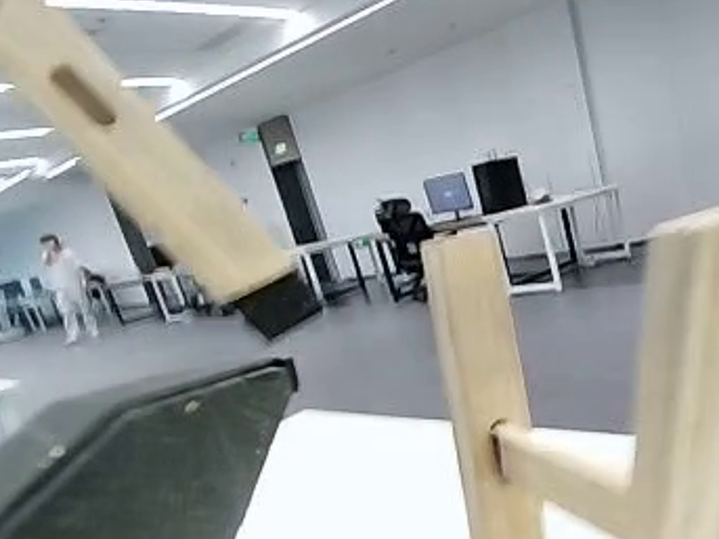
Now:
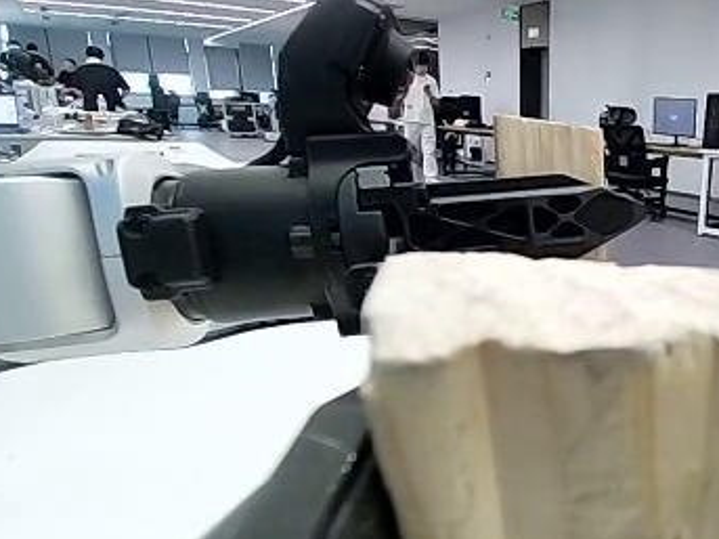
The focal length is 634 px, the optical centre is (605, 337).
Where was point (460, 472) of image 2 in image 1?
out of view
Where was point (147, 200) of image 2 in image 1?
out of view
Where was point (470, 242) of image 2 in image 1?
hidden
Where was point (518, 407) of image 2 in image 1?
out of view
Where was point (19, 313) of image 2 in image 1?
out of view
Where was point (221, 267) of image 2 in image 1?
out of view
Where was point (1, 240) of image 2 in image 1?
out of view
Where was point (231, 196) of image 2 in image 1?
out of view
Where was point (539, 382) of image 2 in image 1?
out of view
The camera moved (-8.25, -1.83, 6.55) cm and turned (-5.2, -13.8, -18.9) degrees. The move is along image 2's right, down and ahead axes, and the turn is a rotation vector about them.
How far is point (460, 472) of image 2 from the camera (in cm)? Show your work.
In image 1: out of view, so can't triangulate
Depth ~ 6.6 cm
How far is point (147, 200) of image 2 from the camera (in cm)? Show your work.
In image 1: out of view, so can't triangulate
Depth ~ 17.3 cm
